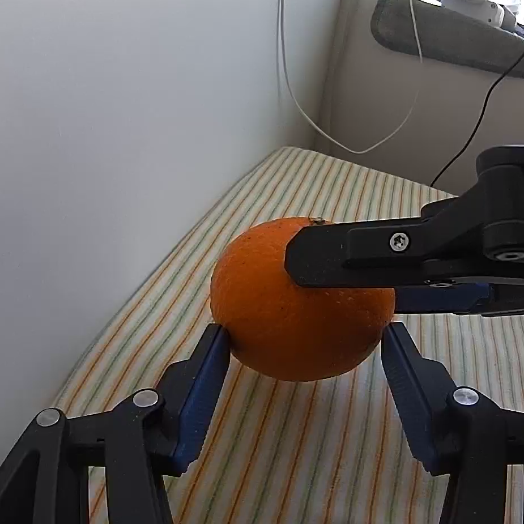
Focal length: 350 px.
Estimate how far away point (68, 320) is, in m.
0.13
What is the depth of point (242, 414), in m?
0.14
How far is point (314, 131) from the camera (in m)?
0.51
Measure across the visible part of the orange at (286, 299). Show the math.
Actual size ~ 6.1 cm
Opposite edges: (225, 248), (360, 362)
Apparent size = sqrt((360 - 225)**2 + (362 - 248)**2) = 177 px
